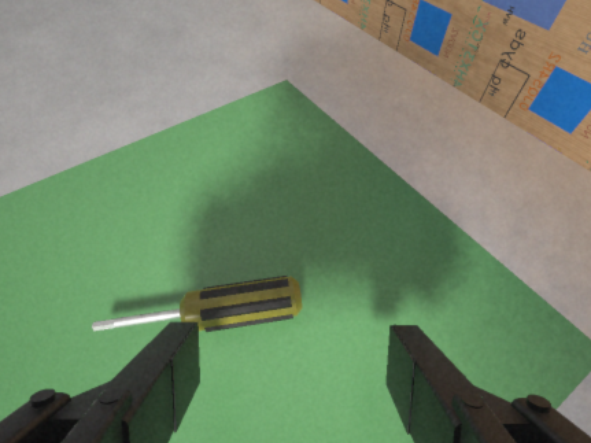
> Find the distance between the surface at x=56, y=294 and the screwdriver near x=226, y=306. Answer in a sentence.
The surface at x=56, y=294 and the screwdriver near x=226, y=306 are 0.098 metres apart.
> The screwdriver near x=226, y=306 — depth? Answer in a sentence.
The camera is separated from the screwdriver near x=226, y=306 by 0.150 metres.
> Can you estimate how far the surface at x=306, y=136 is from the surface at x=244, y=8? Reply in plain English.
Straight-line distance, the surface at x=244, y=8 to the surface at x=306, y=136: 0.209 metres.
